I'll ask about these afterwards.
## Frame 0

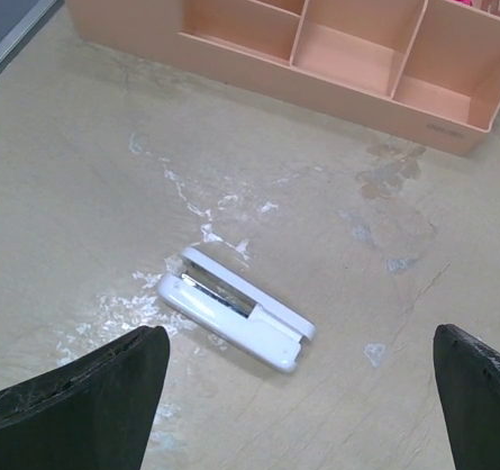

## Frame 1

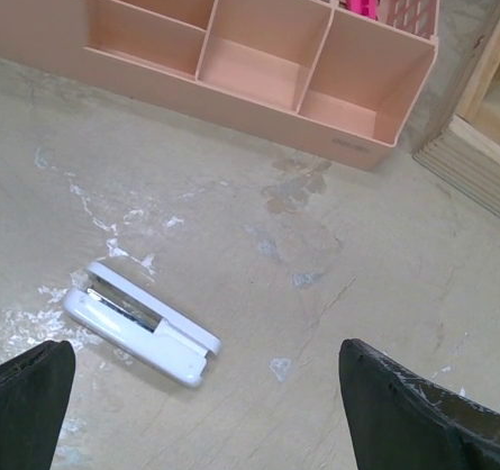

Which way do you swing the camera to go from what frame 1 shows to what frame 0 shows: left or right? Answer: Left
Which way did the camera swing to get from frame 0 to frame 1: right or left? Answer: Right
